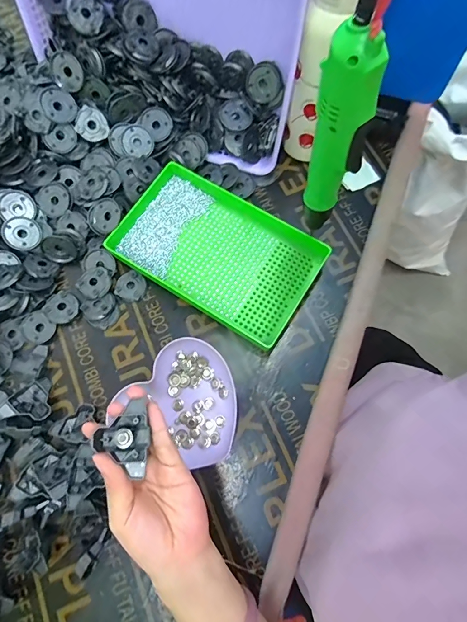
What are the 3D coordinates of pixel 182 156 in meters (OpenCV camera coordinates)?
(-0.070, -0.210, 0.488)

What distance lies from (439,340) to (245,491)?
944mm

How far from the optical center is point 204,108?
48.9cm

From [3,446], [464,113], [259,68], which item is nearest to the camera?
[3,446]

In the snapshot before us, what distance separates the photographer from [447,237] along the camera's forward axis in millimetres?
1039

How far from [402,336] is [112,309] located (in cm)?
93.5

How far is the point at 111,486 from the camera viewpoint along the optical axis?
10.84 inches

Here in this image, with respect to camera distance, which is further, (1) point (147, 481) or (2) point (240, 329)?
(2) point (240, 329)

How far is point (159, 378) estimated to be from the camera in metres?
0.431

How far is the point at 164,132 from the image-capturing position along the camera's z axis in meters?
0.494

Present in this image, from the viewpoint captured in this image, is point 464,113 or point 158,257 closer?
point 158,257

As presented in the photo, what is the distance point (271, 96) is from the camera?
478 mm

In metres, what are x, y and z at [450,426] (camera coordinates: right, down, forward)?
(0.173, 0.092, 0.286)

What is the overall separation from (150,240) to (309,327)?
233mm

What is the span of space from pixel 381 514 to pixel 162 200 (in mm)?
424

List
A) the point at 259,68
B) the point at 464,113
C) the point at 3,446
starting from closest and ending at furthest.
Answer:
1. the point at 3,446
2. the point at 259,68
3. the point at 464,113

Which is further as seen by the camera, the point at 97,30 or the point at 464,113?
the point at 464,113

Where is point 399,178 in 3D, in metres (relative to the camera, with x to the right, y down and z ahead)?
(0.230, -0.184, 0.498)

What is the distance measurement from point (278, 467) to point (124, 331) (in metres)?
0.246

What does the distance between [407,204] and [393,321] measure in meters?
0.375

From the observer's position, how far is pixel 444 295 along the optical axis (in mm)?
1135

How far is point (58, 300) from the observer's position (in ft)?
1.498

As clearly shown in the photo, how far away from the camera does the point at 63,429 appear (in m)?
0.407
